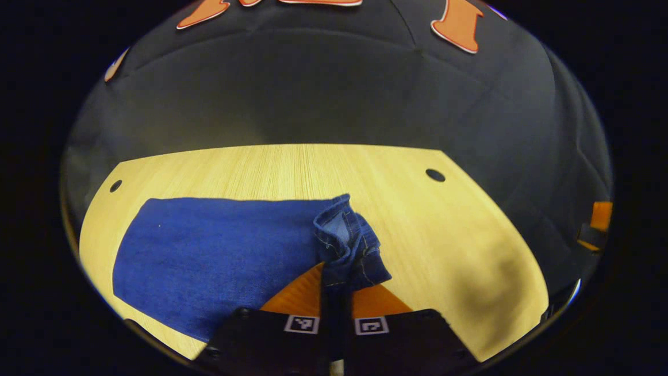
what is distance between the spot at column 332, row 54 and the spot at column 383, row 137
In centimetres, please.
Best guess: 29.9 centimetres.
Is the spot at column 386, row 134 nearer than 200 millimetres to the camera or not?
No
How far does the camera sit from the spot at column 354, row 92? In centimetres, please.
It's roughly 37.7 centimetres from the lens.
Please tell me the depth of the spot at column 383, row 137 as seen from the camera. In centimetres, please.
Maybe 50.2 centimetres.
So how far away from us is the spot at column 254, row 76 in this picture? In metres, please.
0.308 metres, roughly.
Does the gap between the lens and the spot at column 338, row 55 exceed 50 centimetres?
No
